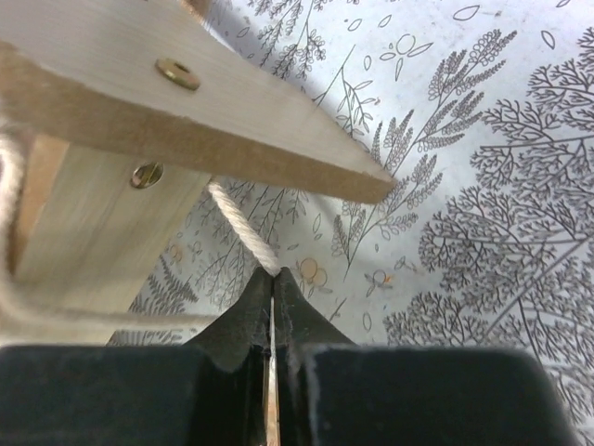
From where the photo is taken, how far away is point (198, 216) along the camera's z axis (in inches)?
9.70

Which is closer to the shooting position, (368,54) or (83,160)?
(83,160)

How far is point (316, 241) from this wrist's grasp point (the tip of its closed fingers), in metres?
0.047

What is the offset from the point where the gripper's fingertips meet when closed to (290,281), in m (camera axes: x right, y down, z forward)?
(0.007, -0.002, -0.024)

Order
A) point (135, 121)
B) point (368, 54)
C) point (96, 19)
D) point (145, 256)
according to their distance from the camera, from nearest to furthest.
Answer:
point (135, 121), point (96, 19), point (145, 256), point (368, 54)

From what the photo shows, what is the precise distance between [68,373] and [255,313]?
0.067 m

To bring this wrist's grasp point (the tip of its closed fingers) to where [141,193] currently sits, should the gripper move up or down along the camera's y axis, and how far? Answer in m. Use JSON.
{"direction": "up", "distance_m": 0.028}

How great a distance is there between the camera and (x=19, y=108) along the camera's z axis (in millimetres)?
65

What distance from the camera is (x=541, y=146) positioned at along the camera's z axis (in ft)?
0.449

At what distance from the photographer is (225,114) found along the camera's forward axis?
101 millimetres

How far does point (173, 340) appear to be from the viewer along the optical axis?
255mm

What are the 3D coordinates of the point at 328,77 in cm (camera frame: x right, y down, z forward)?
(1.4, -6.9, 19.2)

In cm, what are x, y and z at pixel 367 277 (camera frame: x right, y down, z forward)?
(3.0, 2.3, 17.3)

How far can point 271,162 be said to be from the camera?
4.24 inches

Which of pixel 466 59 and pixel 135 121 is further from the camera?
pixel 466 59

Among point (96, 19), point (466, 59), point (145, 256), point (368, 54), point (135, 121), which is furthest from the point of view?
point (368, 54)

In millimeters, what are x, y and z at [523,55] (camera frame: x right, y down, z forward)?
(78, -58, 142)

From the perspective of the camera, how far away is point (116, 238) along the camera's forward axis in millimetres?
116

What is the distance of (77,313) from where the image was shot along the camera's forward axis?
0.383 feet

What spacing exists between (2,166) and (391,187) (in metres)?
0.130

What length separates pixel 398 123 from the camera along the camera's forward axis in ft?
0.555

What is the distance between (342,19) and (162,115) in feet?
0.461

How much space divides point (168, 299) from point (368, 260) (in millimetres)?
149

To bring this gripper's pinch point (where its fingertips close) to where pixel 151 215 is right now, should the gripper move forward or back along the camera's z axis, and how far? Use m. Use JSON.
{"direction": "back", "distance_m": 0.028}

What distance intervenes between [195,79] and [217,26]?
0.166 m

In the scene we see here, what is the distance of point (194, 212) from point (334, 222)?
10.3 centimetres
